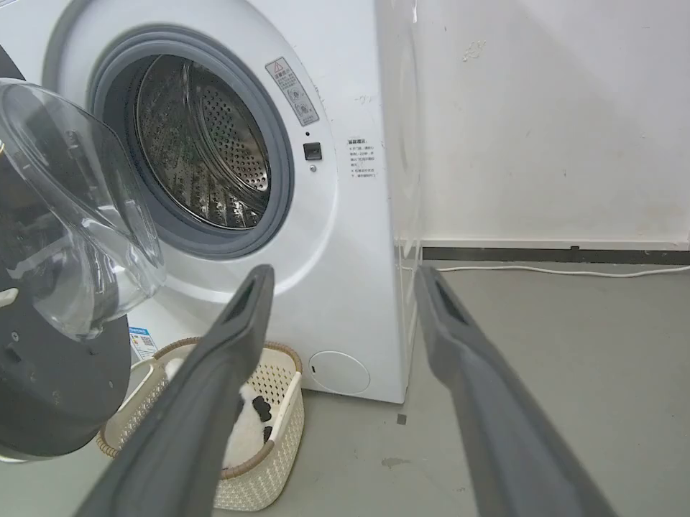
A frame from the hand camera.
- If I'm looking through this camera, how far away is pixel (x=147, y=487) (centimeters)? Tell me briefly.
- Looks like 5.4 centimetres.
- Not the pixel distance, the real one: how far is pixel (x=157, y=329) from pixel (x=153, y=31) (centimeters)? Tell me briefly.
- Around 54.1 centimetres, point to point.
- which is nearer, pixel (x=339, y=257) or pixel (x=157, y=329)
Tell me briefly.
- Pixel (x=339, y=257) is nearer.
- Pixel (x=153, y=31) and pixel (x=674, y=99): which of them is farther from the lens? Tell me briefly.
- I think pixel (x=674, y=99).
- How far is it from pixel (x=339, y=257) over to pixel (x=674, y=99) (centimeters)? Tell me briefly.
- I'd say 82.1 centimetres.
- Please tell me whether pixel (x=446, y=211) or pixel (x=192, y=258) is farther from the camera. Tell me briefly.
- Pixel (x=446, y=211).
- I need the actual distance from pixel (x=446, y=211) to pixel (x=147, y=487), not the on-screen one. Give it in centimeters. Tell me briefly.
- It's about 101.0 centimetres.
